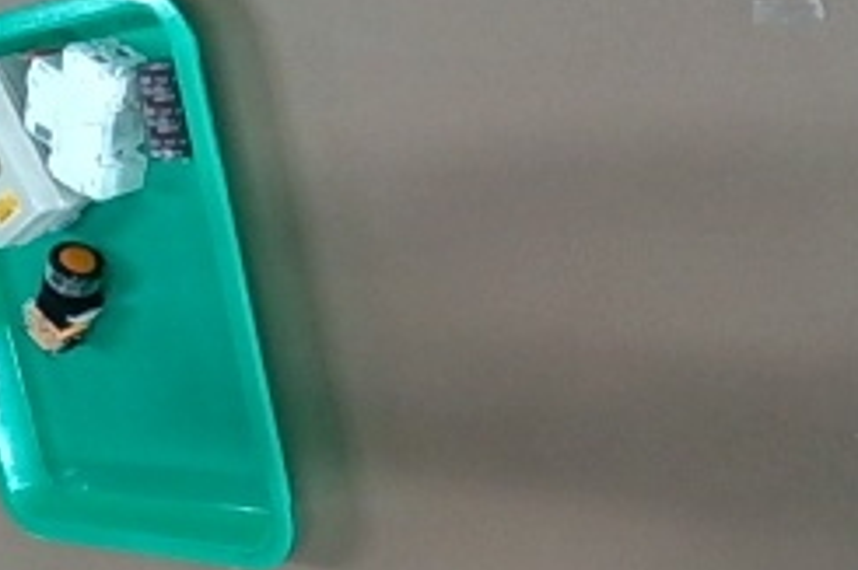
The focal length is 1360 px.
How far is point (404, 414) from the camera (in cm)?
72.5
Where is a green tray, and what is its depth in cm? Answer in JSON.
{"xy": [131, 442], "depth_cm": 86.7}
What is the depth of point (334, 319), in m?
0.733
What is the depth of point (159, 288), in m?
0.798
